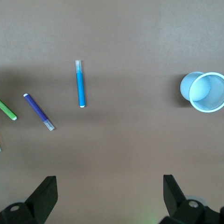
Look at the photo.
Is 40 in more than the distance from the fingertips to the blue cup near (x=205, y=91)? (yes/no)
Yes
